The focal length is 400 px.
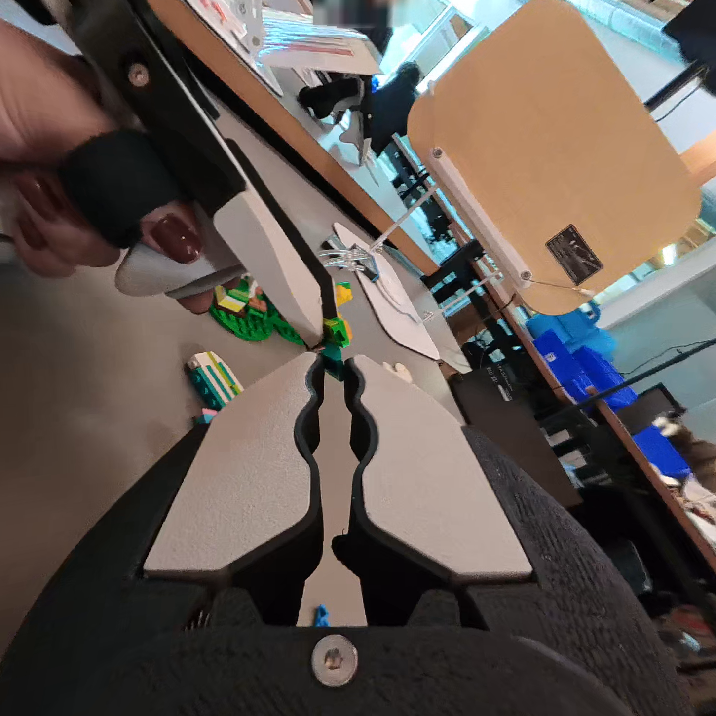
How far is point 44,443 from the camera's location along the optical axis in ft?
0.461

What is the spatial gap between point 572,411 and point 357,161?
1.279 meters

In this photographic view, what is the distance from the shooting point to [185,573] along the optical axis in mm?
60

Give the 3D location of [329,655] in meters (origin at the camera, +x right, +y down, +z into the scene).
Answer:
(-0.004, 0.039, 0.049)

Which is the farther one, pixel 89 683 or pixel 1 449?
pixel 1 449

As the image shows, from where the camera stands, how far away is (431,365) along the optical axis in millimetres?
584

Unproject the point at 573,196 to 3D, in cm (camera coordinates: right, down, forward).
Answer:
(26.7, -20.1, 53.2)

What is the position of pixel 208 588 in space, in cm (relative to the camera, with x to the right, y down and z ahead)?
(-2.4, 3.6, 5.9)

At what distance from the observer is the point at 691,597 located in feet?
4.168

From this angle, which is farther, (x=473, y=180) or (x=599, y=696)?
(x=473, y=180)

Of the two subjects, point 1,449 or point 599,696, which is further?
point 1,449

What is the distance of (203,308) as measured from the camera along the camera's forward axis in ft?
0.573

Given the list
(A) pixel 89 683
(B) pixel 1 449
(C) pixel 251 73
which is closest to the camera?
(A) pixel 89 683

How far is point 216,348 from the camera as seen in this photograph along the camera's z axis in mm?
246

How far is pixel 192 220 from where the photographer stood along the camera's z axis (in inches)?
5.01

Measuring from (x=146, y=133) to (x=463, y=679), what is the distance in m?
0.144

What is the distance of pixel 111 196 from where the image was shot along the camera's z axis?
0.370 ft

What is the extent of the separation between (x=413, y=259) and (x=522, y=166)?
32.7 cm

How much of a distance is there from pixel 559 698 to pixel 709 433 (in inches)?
160.94

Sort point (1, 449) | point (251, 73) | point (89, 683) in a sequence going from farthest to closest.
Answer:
1. point (251, 73)
2. point (1, 449)
3. point (89, 683)

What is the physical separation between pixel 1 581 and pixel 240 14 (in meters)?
0.771

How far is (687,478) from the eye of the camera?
1.649 m
